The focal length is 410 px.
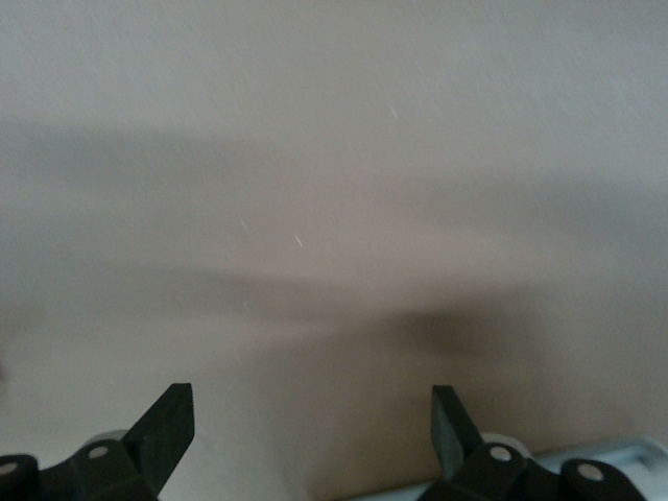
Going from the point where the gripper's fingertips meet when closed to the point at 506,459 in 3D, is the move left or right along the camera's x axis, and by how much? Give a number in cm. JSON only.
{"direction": "right", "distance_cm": 5.3}

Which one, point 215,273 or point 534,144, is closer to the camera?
point 534,144

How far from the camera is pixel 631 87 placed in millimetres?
225

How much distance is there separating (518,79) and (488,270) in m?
0.114

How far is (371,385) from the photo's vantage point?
290mm

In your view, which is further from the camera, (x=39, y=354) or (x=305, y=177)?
(x=39, y=354)

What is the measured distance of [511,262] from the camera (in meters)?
0.259

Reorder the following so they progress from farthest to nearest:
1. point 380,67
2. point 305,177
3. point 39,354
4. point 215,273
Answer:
point 39,354, point 215,273, point 305,177, point 380,67

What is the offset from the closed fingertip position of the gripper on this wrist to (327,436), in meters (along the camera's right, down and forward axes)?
(0.003, 0.076, 0.141)

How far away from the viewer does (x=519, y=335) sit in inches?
10.85

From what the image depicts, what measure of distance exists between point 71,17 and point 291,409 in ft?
0.916

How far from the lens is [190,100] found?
23.1 centimetres

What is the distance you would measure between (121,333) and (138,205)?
95 mm

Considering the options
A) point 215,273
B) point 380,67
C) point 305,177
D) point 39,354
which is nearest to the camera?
point 380,67

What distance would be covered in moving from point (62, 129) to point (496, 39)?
25.4cm

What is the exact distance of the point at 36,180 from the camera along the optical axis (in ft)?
0.810

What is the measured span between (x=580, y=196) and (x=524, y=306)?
7.7 centimetres

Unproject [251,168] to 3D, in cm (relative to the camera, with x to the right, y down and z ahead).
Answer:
(-5.2, -5.2, 24.2)

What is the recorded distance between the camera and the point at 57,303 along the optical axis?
27.4 cm

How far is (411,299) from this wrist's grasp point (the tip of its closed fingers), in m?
0.124

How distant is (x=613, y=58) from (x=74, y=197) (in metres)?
0.325

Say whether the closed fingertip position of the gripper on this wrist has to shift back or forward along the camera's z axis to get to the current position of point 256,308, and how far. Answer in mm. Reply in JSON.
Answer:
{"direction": "forward", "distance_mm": 108}

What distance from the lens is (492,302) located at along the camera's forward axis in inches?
10.54

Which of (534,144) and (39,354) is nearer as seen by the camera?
(534,144)

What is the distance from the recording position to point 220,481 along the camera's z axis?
32.2 cm

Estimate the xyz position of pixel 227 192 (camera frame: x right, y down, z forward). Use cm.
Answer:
(-6.7, -3.8, 24.7)

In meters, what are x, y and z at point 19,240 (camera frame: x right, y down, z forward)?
(-0.206, -0.009, 0.260)
